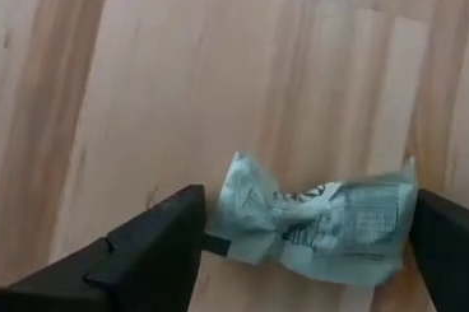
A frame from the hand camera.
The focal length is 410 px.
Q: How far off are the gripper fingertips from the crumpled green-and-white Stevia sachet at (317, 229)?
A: 0.9 cm.
